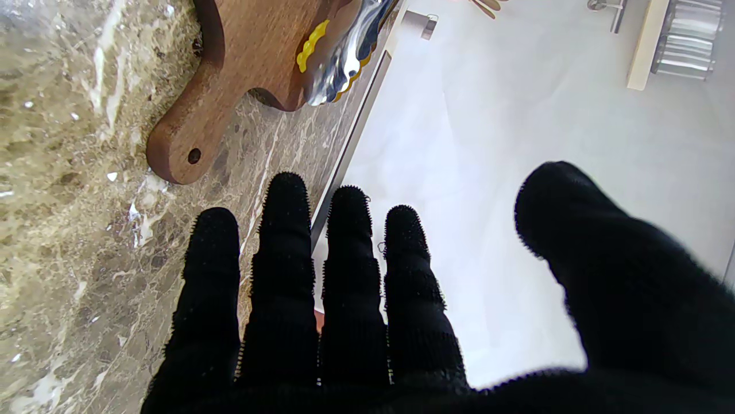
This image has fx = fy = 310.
<question>I'm trying to figure out if pixel (68, 142) or pixel (465, 275) is closer to the camera. Which?</question>
<answer>pixel (68, 142)</answer>
<question>What's the depth of pixel (687, 220) in this frame in cm?</question>
<answer>around 49.5 centimetres</answer>
<question>does pixel (572, 112) exceed 100 centimetres in distance from the camera
(yes/no)</question>
<answer>no</answer>
<question>Please compute the straight-line distance between pixel (530, 161) and pixel (682, 198). Report lengths in cm.</question>
<answer>around 23.3 centimetres</answer>
<question>Depth reading at pixel (682, 198) in cm?</question>
<answer>around 49.9 centimetres</answer>
